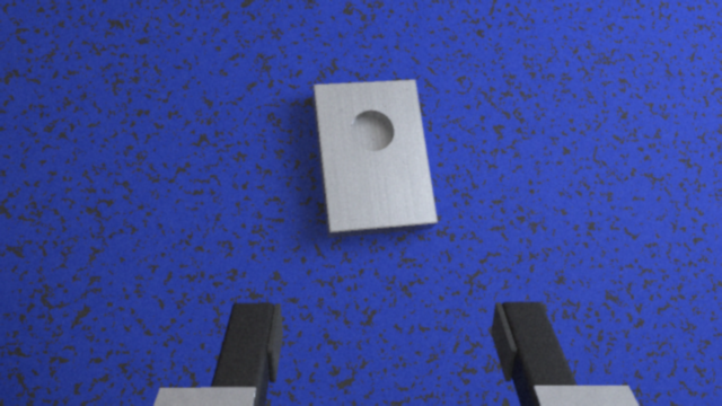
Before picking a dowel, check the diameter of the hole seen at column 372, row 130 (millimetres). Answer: 20 mm
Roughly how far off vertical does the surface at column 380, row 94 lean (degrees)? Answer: 90°
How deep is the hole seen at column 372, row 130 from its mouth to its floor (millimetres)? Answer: 7 mm
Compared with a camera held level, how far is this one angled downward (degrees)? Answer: 72°
